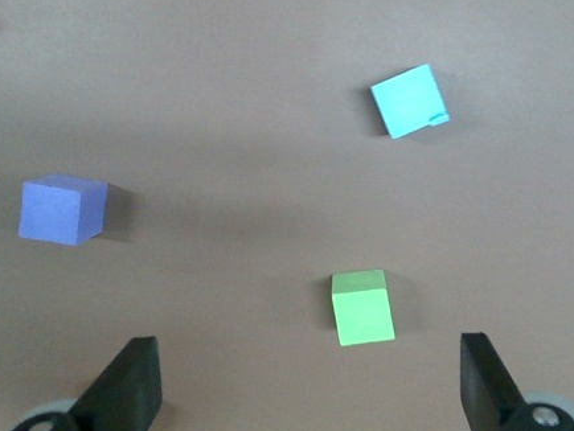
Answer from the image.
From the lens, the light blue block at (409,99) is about 21in away.
